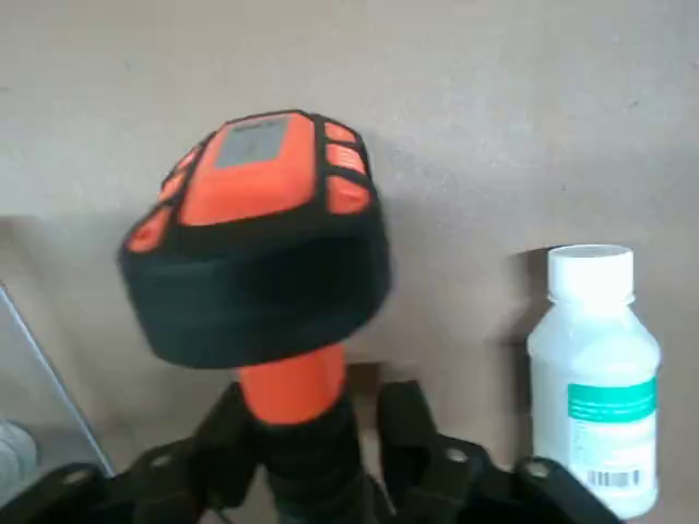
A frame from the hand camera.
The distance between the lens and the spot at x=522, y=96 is 17 centimetres.
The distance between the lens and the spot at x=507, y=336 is 19 centimetres.
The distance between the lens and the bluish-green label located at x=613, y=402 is 15 centimetres.
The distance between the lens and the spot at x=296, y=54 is 17 centimetres.
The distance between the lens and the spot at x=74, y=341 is 20 centimetres.
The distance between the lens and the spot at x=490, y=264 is 18 centimetres.
